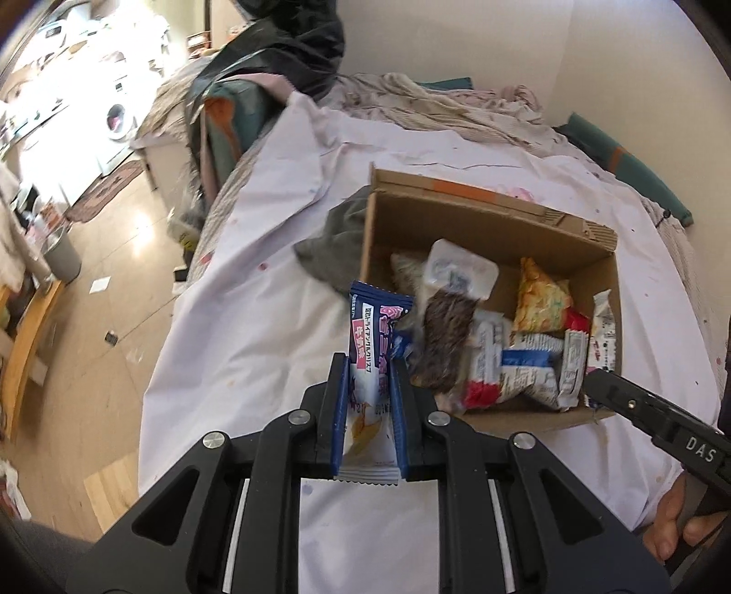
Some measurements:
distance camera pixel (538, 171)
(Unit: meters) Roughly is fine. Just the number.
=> 0.65
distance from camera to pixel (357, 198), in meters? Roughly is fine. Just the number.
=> 0.42
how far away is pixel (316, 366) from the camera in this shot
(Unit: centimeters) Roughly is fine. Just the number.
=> 28
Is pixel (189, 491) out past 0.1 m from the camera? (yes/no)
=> no
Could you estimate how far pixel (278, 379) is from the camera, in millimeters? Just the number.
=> 270
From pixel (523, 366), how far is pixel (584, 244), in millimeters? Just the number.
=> 146
